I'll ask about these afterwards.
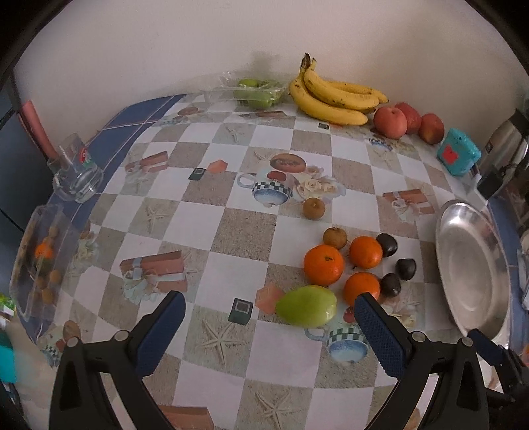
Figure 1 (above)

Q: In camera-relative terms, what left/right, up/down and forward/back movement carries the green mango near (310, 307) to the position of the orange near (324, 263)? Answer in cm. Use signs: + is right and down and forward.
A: [1.7, -3.4, 2.0]
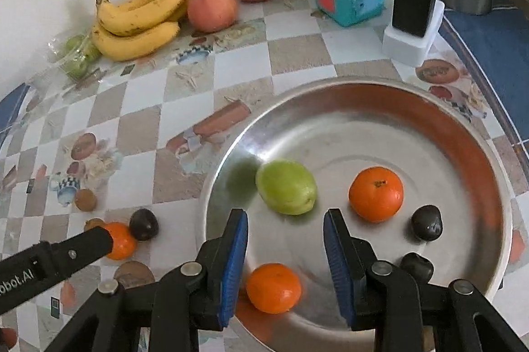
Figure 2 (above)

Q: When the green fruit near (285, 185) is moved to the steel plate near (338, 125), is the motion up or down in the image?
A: up
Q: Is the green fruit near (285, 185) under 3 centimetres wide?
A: no
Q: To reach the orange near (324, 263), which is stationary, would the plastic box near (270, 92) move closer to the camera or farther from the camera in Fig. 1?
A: closer
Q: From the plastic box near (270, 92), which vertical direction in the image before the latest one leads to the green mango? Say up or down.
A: down
